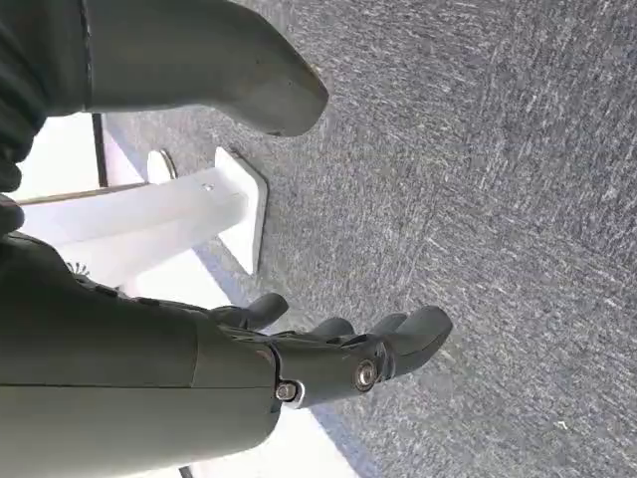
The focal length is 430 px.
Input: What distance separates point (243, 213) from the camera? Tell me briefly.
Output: 122.4 centimetres from the camera.
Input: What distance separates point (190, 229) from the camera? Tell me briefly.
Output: 113.0 centimetres from the camera.
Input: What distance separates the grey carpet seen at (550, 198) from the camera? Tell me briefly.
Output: 56.4 centimetres from the camera.
